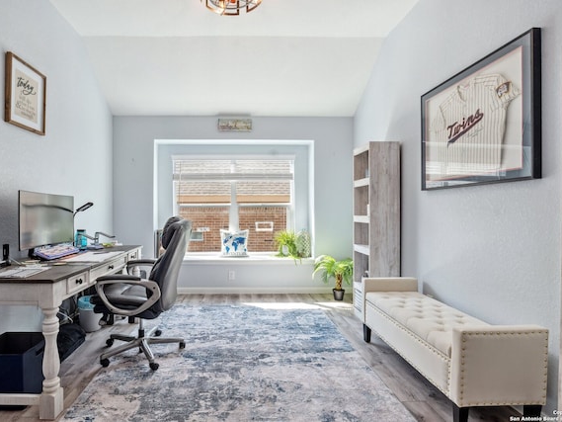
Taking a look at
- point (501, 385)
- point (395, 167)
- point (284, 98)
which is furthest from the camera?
point (284, 98)

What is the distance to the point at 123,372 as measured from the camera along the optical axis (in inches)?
106

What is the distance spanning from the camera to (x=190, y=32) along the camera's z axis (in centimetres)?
404

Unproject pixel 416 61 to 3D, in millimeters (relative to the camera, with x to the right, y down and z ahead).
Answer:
(1182, -1303, 3486)

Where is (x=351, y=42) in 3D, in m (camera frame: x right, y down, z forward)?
(0.75, -1.80, 4.28)

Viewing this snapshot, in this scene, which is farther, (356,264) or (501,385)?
(356,264)

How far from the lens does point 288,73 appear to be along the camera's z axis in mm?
4579

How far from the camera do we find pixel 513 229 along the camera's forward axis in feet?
7.38

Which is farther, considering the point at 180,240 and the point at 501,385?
the point at 180,240

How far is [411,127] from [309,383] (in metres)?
2.33

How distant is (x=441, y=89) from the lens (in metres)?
2.99

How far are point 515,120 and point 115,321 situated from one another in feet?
12.3

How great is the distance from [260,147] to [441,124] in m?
3.00

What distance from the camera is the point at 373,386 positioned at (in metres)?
2.49

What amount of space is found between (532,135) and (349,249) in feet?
11.1

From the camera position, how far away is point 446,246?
2.98 meters

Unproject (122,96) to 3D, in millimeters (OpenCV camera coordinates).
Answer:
(-1907, -1382, 4789)

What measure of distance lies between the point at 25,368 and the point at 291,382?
155cm

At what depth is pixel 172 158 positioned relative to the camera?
5.54m

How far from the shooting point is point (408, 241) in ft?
11.9

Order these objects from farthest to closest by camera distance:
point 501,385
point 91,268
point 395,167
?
point 395,167 > point 91,268 > point 501,385

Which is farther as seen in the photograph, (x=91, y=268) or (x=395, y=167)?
(x=395, y=167)

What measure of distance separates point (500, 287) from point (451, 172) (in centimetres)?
88
